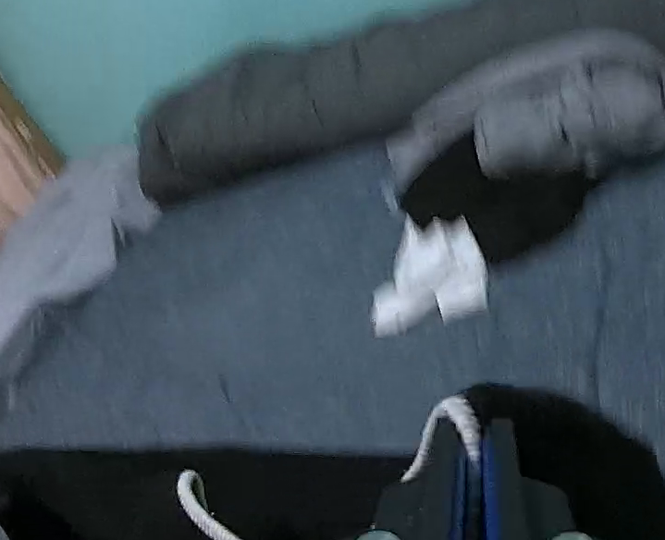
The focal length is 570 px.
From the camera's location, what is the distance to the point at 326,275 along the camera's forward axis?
0.820 m

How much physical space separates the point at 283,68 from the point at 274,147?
7.83 inches

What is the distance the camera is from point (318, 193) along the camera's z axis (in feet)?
3.392

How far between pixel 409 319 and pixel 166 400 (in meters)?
0.384

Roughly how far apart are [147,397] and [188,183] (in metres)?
0.623

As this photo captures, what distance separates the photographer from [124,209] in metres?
1.397

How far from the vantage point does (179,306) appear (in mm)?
984

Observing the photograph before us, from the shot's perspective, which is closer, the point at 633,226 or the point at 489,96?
the point at 633,226

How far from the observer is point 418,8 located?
1164 mm

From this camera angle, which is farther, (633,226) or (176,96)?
(176,96)

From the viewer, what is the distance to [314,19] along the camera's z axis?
1285 millimetres

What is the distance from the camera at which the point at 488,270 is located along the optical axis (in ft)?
2.109

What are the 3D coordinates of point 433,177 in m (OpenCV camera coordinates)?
(0.136, -0.127, 0.765)

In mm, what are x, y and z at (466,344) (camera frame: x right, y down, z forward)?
(139, 78, 576)

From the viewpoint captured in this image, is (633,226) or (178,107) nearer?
(633,226)

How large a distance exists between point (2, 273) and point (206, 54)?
0.820 meters

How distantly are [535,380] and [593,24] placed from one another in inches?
24.01

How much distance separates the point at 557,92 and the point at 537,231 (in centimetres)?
20.6

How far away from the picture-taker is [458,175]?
74.4cm

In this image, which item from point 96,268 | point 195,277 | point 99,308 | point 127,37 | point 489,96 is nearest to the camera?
point 489,96

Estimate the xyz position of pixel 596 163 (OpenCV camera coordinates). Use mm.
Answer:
(320, -136, 639)

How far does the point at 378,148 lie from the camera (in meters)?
1.040

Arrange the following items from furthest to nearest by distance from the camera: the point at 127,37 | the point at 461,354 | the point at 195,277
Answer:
1. the point at 127,37
2. the point at 195,277
3. the point at 461,354
